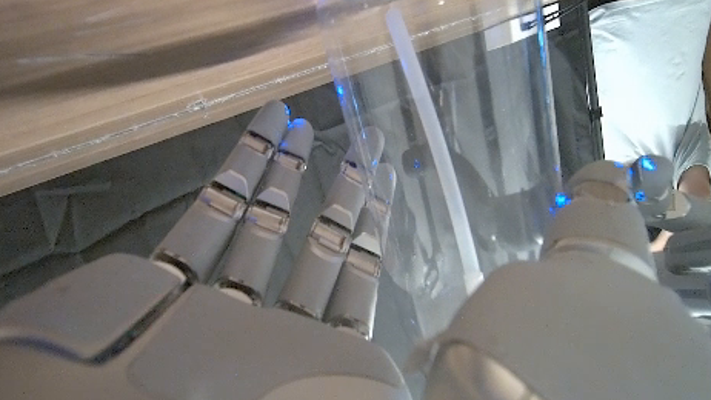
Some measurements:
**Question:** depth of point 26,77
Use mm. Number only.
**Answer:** 91

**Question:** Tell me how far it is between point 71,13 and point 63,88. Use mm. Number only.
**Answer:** 60

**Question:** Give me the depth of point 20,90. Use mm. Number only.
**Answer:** 98

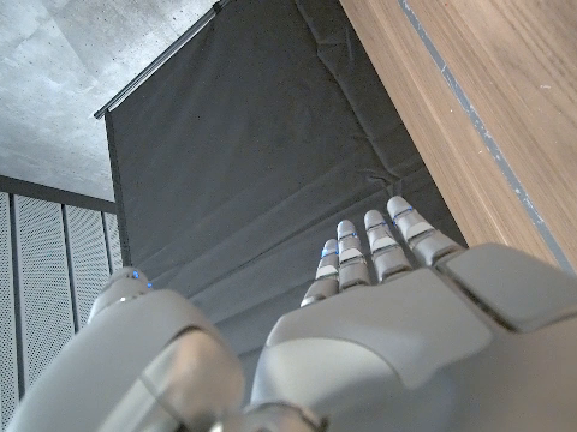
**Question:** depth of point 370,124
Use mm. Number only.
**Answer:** 584

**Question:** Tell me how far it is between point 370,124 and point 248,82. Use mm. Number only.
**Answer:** 371

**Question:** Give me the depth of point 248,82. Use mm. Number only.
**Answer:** 757

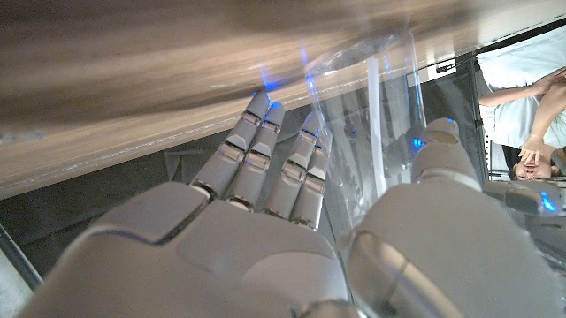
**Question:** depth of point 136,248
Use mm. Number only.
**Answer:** 53

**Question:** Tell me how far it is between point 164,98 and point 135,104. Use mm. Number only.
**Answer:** 14

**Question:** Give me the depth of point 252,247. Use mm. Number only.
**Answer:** 62

